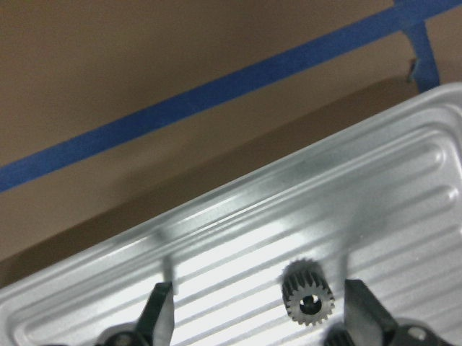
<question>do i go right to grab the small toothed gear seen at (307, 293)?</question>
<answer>Yep</answer>
